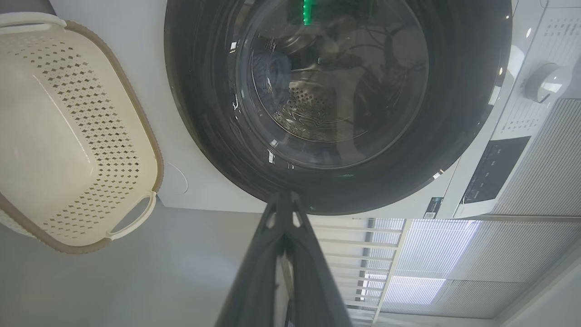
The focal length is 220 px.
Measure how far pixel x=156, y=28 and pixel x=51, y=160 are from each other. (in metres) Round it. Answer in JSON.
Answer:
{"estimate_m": 0.29}
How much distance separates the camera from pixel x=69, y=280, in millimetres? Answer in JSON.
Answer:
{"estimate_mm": 376}
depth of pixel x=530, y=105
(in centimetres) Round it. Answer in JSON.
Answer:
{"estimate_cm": 29}
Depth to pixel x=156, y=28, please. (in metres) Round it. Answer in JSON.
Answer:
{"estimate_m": 0.33}
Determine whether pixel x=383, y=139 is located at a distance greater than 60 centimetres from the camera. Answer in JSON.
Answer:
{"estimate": false}
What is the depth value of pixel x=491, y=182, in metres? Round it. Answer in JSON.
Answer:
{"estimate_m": 0.38}
